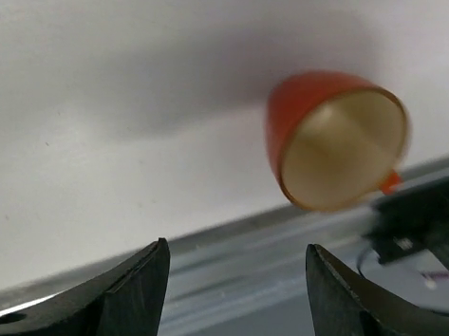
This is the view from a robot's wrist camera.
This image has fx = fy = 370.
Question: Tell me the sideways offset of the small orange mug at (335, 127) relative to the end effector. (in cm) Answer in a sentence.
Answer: The lateral move that lines the hand up with the small orange mug at (335, 127) is 4.1 cm right.

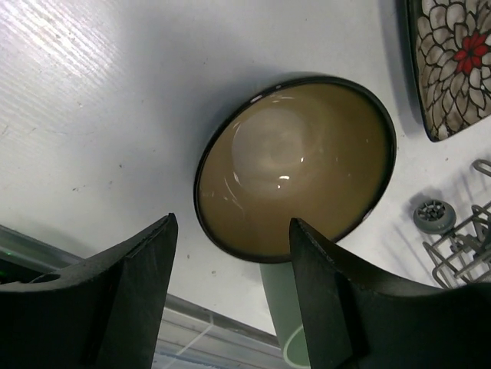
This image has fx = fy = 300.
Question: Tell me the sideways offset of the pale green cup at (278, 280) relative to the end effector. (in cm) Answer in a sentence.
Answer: The lateral move that lines the hand up with the pale green cup at (278, 280) is 3.1 cm right.

